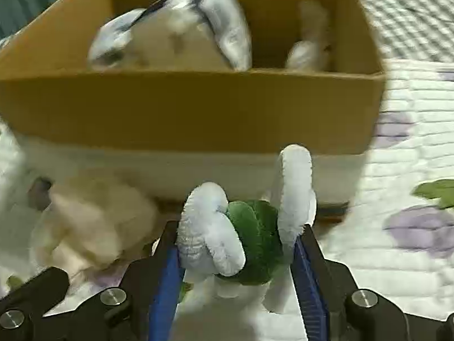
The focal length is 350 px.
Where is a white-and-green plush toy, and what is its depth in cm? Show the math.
Location: (262, 235)
Opposite edges: (189, 195), (300, 233)
Size in the image = √((300 − 189)² + (233 − 195)²) = 117 px
Physical size ≈ 3.9 cm
Distance = focal length × physical size / size in the image = 350 × 3.9 / 117 = 11.7 cm
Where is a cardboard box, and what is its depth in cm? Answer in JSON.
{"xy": [171, 131], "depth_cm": 15.6}
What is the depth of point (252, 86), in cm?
13.6
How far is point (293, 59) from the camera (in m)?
0.284
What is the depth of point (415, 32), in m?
0.342
